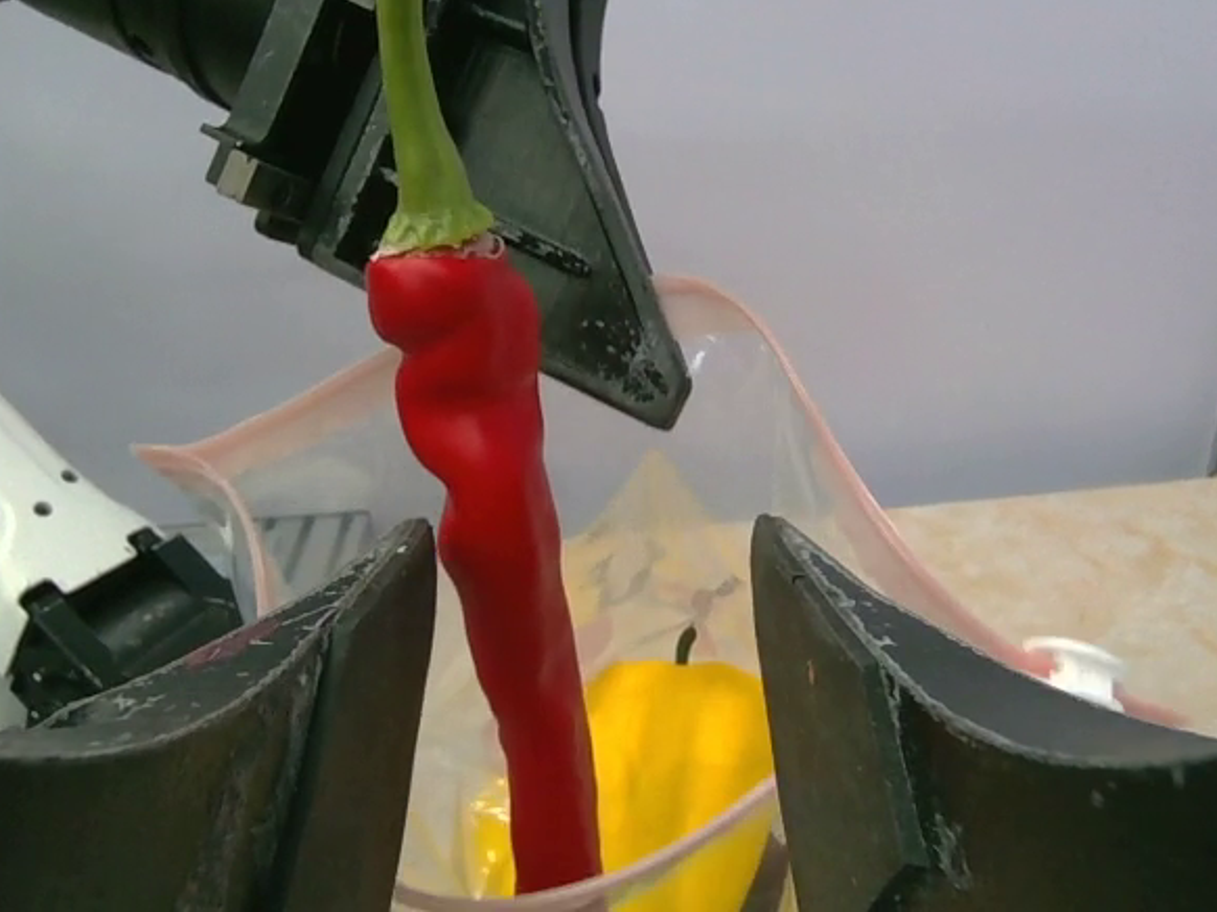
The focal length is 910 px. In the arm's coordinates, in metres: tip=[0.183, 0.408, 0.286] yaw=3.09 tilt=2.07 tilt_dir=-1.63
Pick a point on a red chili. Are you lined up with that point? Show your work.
Red chili: pixel (492, 515)
Going straight down, the gripper lands: below the image
Offset right in the image ≈ -0.015 m
Offset up in the image ≈ -0.013 m (measured parallel to the ground, though from here the point appears above the landing spot)
Image right, in the arm's axes = (cos(yaw), sin(yaw)) = (cos(3.09), sin(3.09)) = (-0.999, 0.052)
Image up, in the arm's axes = (-sin(yaw), cos(yaw)) = (-0.052, -0.999)
Move = offset right × image right + offset up × image up = -0.015 × (-0.999, 0.052) + (-0.013) × (-0.052, -0.999) = (0.016, 0.012) m
New position = tip + move = (0.183, 0.408) + (0.016, 0.012) = (0.199, 0.420) m
Distance to move = √(0.016² + 0.012²) = 0.02000 m
Lined up (within 0.02 m)? 0.02000 ≥ 0.02, so no
